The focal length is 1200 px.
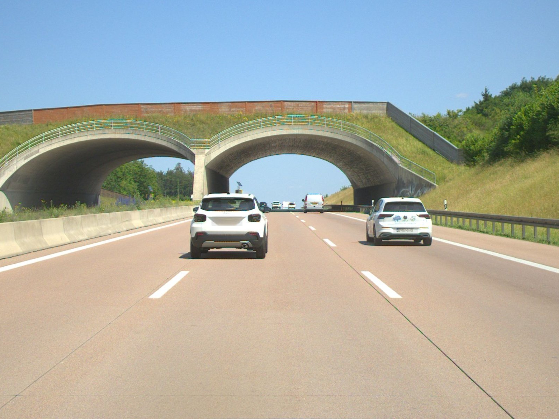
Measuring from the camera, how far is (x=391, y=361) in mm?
10726

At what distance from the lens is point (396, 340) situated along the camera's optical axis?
12.2m

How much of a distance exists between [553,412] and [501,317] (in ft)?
20.5

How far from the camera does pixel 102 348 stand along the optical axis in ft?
37.8

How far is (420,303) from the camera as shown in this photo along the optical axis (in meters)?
16.3

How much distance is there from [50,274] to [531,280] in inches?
333

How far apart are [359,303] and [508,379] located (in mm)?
6599

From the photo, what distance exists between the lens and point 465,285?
19437 millimetres

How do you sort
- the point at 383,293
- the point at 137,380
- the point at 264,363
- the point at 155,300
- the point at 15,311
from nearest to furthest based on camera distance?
1. the point at 137,380
2. the point at 264,363
3. the point at 15,311
4. the point at 155,300
5. the point at 383,293

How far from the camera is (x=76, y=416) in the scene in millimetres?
8014

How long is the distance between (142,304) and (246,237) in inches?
391

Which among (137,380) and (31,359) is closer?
(137,380)

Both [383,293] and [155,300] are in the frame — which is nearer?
[155,300]

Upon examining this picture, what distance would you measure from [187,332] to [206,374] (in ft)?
9.56

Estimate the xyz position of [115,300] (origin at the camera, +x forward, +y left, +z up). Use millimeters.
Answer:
(16564, 2264, -1249)

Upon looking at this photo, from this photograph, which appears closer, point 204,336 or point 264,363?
point 264,363

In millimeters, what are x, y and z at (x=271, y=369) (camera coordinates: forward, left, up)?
(10243, 66, -1359)

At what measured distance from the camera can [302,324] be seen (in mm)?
13662

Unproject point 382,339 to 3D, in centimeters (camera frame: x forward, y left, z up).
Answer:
(1231, -105, -133)

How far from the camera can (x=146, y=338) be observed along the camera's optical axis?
12338mm

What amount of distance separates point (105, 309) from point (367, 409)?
7461 mm

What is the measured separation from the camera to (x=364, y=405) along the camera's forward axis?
8515 millimetres

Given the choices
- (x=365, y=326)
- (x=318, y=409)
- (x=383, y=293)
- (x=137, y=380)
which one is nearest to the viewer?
(x=318, y=409)
